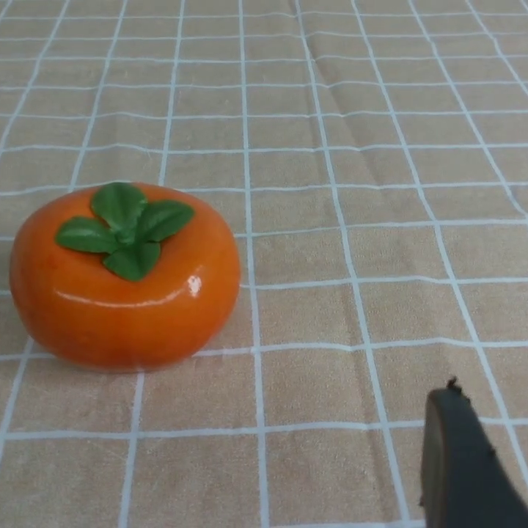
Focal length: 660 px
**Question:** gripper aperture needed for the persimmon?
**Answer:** approx. 8.6cm

